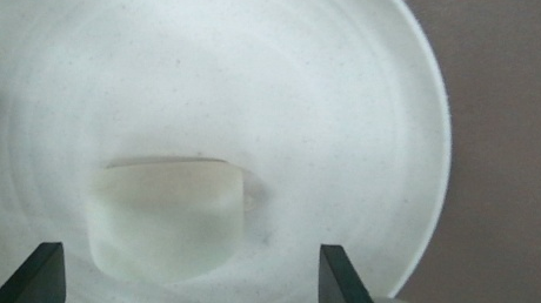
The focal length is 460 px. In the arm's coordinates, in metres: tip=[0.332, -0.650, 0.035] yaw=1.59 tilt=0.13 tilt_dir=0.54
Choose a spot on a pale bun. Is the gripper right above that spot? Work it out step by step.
Pale bun: pixel (167, 220)
Where the gripper would land: (191, 238)
Offset right in the picture: about -0.010 m
Offset up in the picture: about 0.009 m
Picture right, in the arm's axes = (cos(yaw), sin(yaw)) = (cos(1.59), sin(1.59)) = (-0.019, 1.000)
Picture up, in the arm's axes = (-sin(yaw), cos(yaw)) = (-1.000, -0.019)
Move = offset right * picture right + offset up * picture up = -0.010 * (-0.019, 1.000) + 0.009 * (-1.000, -0.019) = (-0.009, -0.010) m
Target = tip + move = (0.332, -0.650) + (-0.009, -0.010) = (0.323, -0.660) m
Distance to move = sqrt((-0.009)^2 + (-0.010)^2) = 0.013 m
Lined up (within 0.02 m)? 0.013 < 0.02, so yes
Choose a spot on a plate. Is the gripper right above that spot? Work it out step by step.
Plate: pixel (193, 38)
Where the gripper would land: (191, 238)
Offset right in the picture: about 0.004 m
Offset up in the picture: about 0.082 m
Picture right, in the arm's axes = (cos(yaw), sin(yaw)) = (cos(1.59), sin(1.59)) = (-0.019, 1.000)
Picture up, in the arm's axes = (-sin(yaw), cos(yaw)) = (-1.000, -0.019)
Move = offset right * picture right + offset up * picture up = 0.004 * (-0.019, 1.000) + 0.082 * (-1.000, -0.019) = (-0.082, 0.002) m
Target = tip + move = (0.332, -0.650) + (-0.082, 0.002) = (0.250, -0.648) m
Distance to move = sqrt((-0.082)^2 + 0.002^2) = 0.082 m
Lined up (within 0.02 m)? 0.082 >= 0.02, so no
